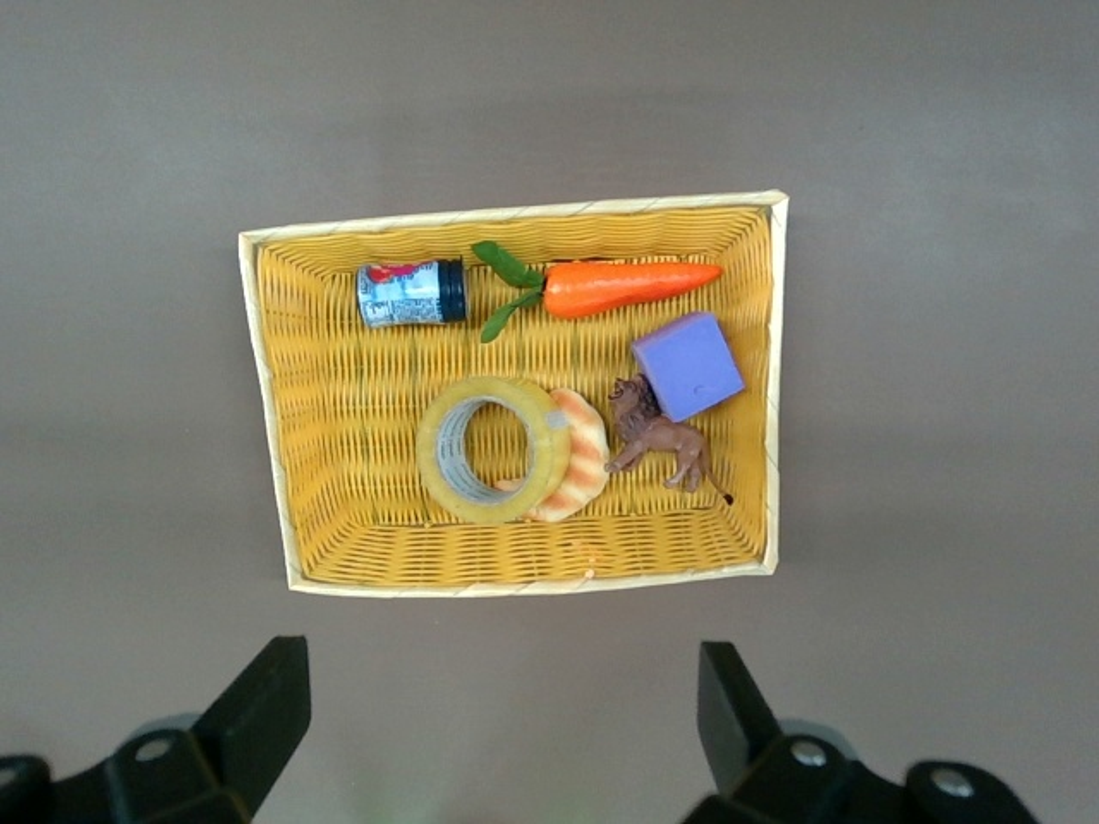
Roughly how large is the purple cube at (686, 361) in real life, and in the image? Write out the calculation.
Physical size ≈ 6.8 cm
Edges: (668, 324), (709, 405)
Size in pixels = √((709 − 668)² + (405 − 324)²) = 91 px
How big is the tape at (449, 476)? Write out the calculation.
Physical size ≈ 11.8 cm
Edges: (416, 449), (569, 449)
Size in pixels = 569 − 416 = 153 px
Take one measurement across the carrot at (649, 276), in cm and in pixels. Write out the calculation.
Physical size ≈ 15.3 cm
Edges: (525, 288), (720, 270)
Size in pixels = √((720 − 525)² + (288 − 270)²) = 196 px
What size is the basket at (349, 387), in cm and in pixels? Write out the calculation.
Physical size ≈ 38.2 cm
Edges: (267, 420), (778, 383)
Size in pixels = √((778 − 267)² + (420 − 383)²) = 512 px
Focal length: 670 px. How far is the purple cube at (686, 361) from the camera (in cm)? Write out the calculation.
Depth = focal length × physical size / size in pixels = 670 × 6.8 / 91 = 50.1 cm
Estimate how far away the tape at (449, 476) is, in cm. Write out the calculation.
Depth = focal length × physical size / size in pixels = 670 × 11.8 / 153 = 51.7 cm
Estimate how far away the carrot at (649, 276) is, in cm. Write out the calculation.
Depth = focal length × physical size / size in pixels = 670 × 15.3 / 196 = 52.3 cm
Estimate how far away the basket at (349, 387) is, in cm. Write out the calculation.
Depth = focal length × physical size / size in pixels = 670 × 38.2 / 512 = 50.0 cm
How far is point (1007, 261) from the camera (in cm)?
53.6
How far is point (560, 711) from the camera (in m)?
0.61
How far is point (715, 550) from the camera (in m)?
0.53
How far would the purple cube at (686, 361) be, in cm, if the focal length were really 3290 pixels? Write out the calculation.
Depth = focal length × physical size / size in pixels = 3290 × 6.8 / 91 = 245.8 cm
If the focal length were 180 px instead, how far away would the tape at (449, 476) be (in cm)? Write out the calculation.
Depth = focal length × physical size / size in pixels = 180 × 11.8 / 153 = 13.9 cm
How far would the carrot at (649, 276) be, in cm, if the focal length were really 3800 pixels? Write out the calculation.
Depth = focal length × physical size / size in pixels = 3800 × 15.3 / 196 = 296.6 cm
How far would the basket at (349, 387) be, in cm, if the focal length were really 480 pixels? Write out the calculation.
Depth = focal length × physical size / size in pixels = 480 × 38.2 / 512 = 35.8 cm
